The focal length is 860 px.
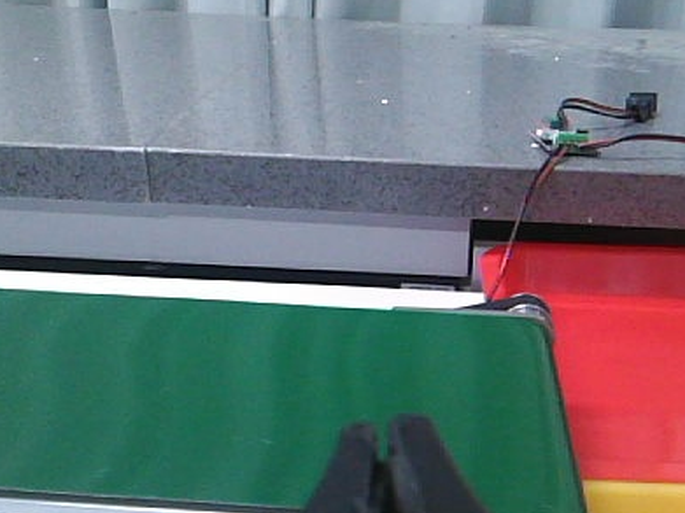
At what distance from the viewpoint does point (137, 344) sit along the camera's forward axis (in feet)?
1.290

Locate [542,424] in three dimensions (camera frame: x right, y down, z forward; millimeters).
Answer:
(79, 66, 337)

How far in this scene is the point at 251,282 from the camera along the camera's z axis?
1.996 feet

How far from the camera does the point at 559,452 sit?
0.322 metres

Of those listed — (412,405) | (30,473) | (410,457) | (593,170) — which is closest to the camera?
(410,457)

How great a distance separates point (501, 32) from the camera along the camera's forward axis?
1.026 m

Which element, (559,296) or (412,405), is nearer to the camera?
(412,405)

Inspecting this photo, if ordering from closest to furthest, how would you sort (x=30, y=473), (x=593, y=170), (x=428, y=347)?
(x=30, y=473) < (x=428, y=347) < (x=593, y=170)

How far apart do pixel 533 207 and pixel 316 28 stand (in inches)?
21.37

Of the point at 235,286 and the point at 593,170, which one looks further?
the point at 235,286

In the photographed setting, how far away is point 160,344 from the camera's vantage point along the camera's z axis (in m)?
0.393

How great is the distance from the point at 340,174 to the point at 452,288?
0.392 ft

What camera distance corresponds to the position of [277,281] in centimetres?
62.3

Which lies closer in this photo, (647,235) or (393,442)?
(393,442)

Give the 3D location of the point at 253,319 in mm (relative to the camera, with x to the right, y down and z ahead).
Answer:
(-42, 30, 413)

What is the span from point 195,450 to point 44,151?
32.6cm

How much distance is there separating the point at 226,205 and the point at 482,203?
0.172 meters

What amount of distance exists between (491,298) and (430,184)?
0.278 ft

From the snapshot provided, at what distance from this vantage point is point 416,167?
56.1 cm

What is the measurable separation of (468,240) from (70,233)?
278 millimetres

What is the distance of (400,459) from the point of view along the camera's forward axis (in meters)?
0.099

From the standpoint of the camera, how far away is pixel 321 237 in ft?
1.973

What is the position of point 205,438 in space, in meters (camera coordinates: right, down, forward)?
(-0.052, 0.069, 0.330)
